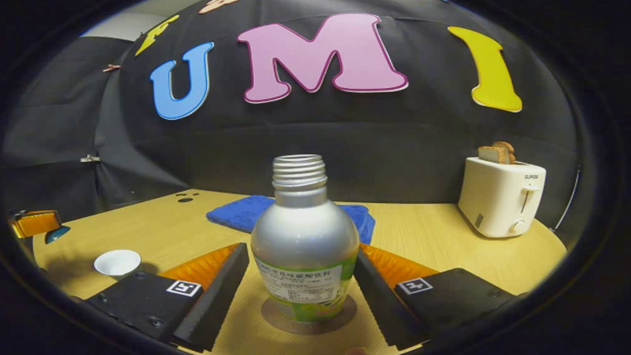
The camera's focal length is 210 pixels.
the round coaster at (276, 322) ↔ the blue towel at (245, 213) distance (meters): 0.30
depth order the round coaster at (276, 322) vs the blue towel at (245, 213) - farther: blue towel
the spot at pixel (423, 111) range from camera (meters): 0.36
